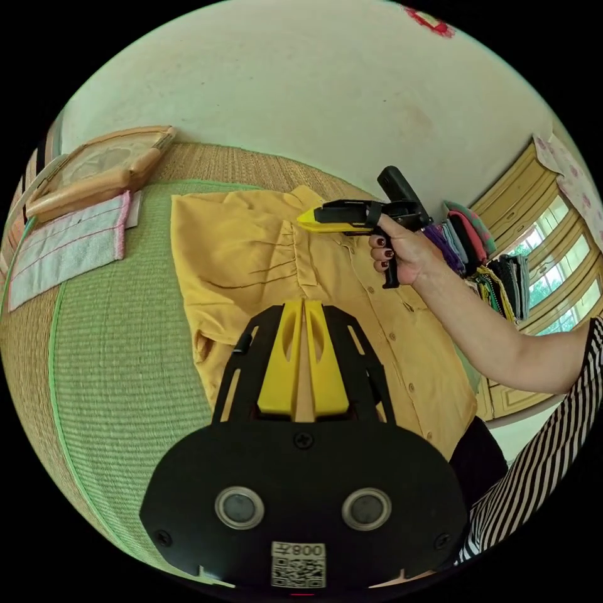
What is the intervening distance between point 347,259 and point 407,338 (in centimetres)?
23.4

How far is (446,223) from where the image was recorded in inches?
39.32

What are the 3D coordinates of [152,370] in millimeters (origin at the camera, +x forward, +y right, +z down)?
(157, -181, 77)

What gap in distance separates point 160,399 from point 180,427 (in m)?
0.04

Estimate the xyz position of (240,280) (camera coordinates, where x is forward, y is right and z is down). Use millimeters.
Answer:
(249, -94, -39)

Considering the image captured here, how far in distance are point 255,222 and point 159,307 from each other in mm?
231

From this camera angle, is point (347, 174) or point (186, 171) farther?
point (347, 174)

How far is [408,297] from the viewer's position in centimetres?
44.9

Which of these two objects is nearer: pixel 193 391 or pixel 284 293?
pixel 193 391

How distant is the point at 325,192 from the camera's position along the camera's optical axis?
22.12 inches

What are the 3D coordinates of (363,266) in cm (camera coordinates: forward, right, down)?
(41.1, 14.7, -9.9)

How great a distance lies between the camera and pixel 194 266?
0.23m

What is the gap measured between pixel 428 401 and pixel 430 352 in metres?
0.13

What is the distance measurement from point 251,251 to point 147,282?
6.83 inches

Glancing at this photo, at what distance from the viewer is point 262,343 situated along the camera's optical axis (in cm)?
8.8

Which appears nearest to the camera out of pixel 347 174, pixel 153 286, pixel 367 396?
pixel 367 396

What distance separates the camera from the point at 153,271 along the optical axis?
0.20 m

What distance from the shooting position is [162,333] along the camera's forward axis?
0.595ft

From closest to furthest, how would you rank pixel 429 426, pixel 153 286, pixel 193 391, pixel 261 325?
pixel 261 325, pixel 193 391, pixel 153 286, pixel 429 426

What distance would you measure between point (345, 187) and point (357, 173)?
0.512 feet

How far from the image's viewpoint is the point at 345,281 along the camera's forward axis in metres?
0.35

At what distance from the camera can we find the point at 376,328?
1.109 feet

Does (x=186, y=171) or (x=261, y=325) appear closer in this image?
(x=261, y=325)
